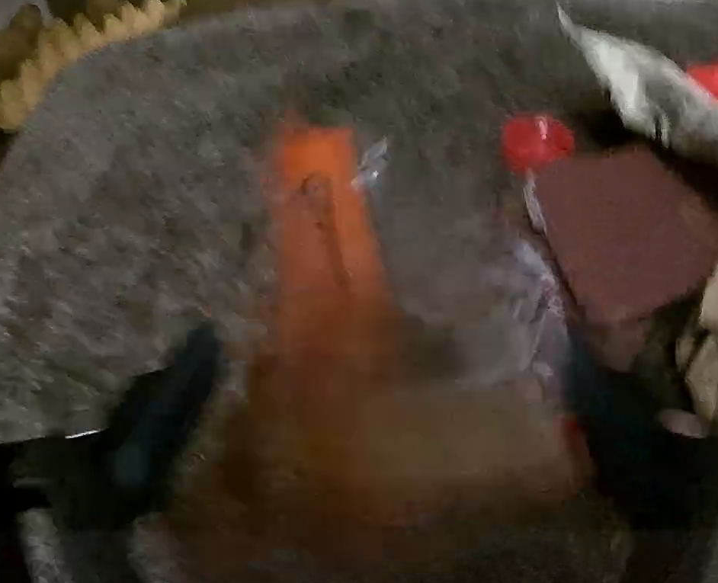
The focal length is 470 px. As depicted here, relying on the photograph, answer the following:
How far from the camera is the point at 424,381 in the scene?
0.138m

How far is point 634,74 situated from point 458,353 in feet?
0.388

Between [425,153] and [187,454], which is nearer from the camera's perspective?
[187,454]

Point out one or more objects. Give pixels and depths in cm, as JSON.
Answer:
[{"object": "maroon card", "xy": [626, 238], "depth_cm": 12.5}, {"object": "grey felt table", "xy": [169, 147], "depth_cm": 21.3}, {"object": "red bottle cap", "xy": [536, 141], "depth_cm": 17.9}]

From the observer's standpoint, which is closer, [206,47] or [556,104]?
[556,104]

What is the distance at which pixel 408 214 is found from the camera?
0.175 m

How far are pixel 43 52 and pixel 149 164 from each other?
52.5cm

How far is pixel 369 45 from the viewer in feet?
0.796

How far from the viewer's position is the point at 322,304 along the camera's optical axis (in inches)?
6.18

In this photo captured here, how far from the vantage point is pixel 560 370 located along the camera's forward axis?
0.438 feet

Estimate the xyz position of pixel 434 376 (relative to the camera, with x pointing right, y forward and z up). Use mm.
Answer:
(22, 139, -26)

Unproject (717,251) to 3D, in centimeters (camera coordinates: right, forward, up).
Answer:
(11.4, 11.8, 0.7)

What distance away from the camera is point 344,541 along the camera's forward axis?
11.4 cm

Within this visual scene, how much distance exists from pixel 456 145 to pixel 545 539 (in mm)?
159

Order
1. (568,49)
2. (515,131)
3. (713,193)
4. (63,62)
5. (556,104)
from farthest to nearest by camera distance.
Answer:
(63,62), (568,49), (556,104), (515,131), (713,193)

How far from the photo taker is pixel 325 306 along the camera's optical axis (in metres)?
0.156

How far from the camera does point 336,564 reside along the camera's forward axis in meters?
0.110

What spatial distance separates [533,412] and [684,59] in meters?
0.257
